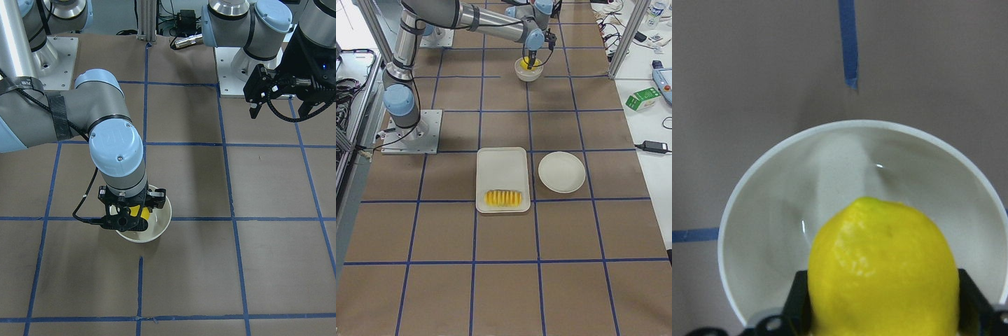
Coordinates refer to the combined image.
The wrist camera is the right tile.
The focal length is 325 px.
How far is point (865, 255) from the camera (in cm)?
12.6
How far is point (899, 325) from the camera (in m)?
0.122
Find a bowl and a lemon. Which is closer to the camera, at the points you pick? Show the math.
Bowl: pixel (771, 211), depth ≈ 21.0 cm
Lemon: pixel (883, 269), depth ≈ 12.3 cm
Compare the depths: 12.3 < 21.0
Closer: lemon
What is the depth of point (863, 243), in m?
0.129
